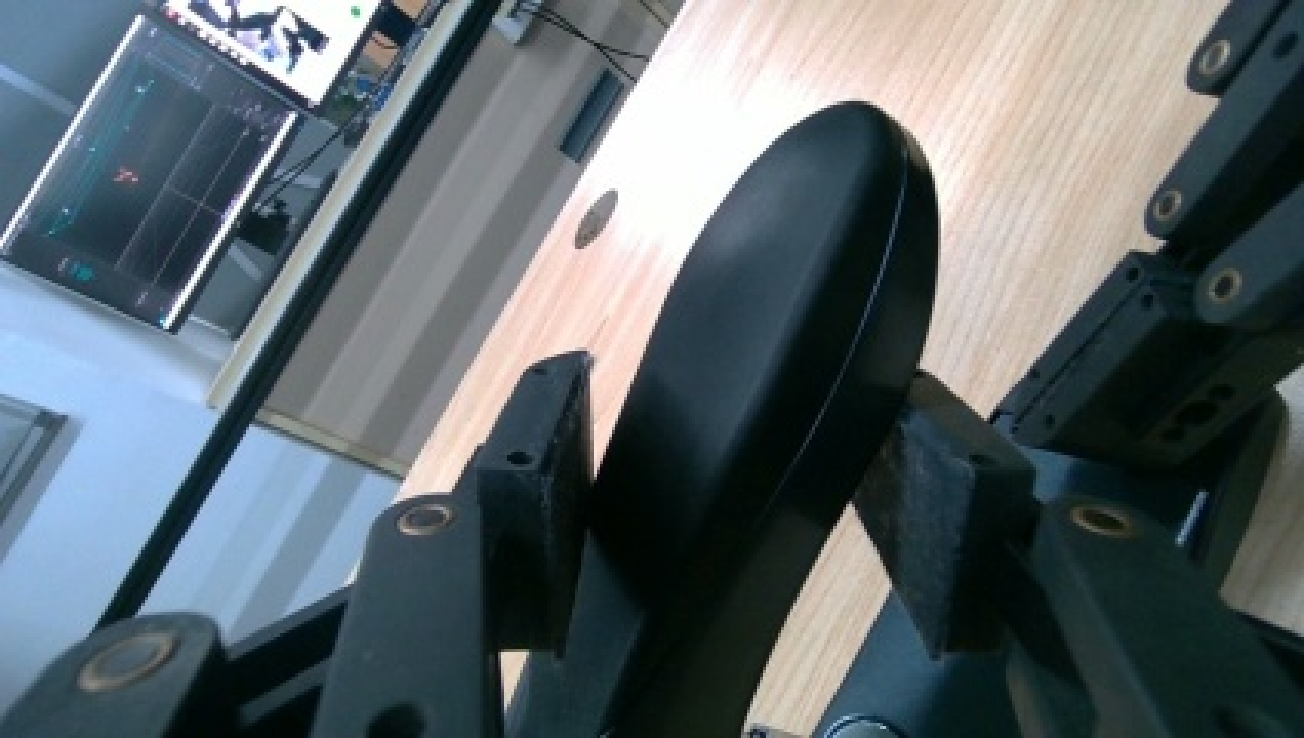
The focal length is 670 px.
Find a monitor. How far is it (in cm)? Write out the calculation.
Pixel: (173, 139)
Opposite edges: (83, 293), (217, 61)
Size in the image = √((217 − 83)² + (293 − 61)²) = 268 px
Physical size ≈ 60.5 cm
Depth = focal length × physical size ÷ size in the image = 670 × 60.5 ÷ 268 = 151.2 cm
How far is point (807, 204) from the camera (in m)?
0.082
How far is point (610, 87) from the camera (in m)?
1.515
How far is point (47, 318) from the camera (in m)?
1.252
